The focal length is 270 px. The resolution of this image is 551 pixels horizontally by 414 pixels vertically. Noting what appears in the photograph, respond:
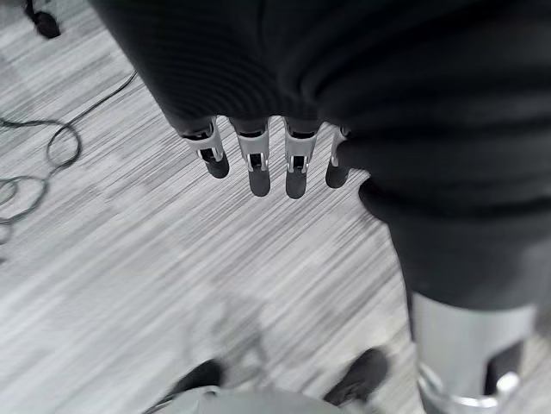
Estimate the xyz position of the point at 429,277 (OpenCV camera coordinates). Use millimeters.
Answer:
(43, 15, 77)

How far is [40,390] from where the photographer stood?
1.735 feet

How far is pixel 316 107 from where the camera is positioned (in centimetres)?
6.9

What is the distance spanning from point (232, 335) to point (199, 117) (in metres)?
0.551

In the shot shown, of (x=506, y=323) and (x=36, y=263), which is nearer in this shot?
(x=506, y=323)

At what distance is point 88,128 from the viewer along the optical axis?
0.662 meters

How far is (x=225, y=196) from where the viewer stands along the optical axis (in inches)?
25.04

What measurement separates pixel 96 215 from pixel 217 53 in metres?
0.685

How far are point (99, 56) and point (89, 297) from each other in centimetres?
62.6

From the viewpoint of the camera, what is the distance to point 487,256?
63 millimetres

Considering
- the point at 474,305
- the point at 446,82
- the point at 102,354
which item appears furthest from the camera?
the point at 102,354

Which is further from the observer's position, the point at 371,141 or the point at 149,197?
the point at 149,197

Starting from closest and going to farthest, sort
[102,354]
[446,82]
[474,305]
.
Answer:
[446,82], [474,305], [102,354]

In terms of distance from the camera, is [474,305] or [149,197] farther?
[149,197]

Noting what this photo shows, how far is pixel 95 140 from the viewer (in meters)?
0.655

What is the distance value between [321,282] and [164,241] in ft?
1.201

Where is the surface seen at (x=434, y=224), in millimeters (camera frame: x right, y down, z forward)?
(36, 0, 62)

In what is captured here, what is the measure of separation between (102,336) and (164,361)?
0.142 metres

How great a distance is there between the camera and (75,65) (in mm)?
701

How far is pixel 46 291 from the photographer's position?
57.1cm

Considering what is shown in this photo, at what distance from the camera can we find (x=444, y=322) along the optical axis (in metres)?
0.083

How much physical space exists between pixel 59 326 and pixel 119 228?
0.229m

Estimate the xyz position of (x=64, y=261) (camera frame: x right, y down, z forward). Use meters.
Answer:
(-0.475, 0.082, 0.587)
